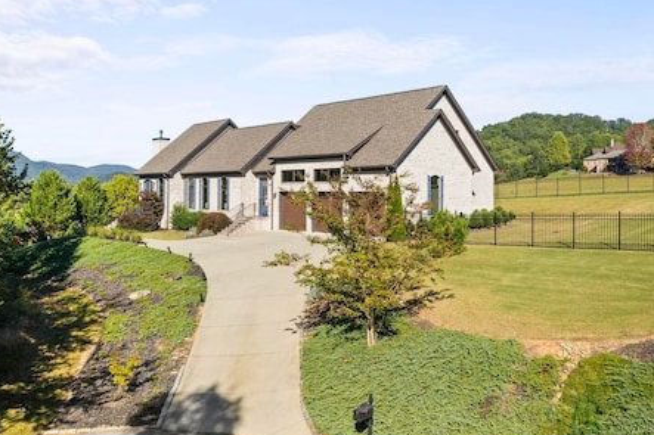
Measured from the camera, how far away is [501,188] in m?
69.8

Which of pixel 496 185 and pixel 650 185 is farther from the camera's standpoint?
pixel 496 185

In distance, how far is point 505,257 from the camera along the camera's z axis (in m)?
24.5

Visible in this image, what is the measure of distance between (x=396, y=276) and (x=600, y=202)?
4000cm

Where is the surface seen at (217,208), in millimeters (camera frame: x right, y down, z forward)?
(-8081, -691, 40240)

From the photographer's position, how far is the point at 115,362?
13942mm

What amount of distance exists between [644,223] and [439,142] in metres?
13.6

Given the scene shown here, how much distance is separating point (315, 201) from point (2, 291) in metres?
12.6

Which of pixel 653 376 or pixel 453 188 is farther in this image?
pixel 453 188

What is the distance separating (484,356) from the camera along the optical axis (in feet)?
38.9

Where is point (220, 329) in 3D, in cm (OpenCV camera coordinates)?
(-316, 331, 1643)

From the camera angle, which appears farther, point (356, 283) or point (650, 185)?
point (650, 185)

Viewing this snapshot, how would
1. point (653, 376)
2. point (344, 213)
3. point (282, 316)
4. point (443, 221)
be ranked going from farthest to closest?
point (443, 221) > point (282, 316) > point (344, 213) > point (653, 376)

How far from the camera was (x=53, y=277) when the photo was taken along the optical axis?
1036 inches

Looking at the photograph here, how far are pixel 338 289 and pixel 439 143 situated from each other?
21.1 m

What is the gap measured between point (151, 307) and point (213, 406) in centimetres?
823

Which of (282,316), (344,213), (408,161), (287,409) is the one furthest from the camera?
(408,161)

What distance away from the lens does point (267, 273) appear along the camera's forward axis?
2311 centimetres

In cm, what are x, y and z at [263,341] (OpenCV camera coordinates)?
(-178, 344, 1547)

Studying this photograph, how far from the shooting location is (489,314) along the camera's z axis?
15.1 m

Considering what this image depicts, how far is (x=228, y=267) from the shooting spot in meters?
24.5

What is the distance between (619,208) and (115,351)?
3908 centimetres

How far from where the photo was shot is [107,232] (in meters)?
36.7
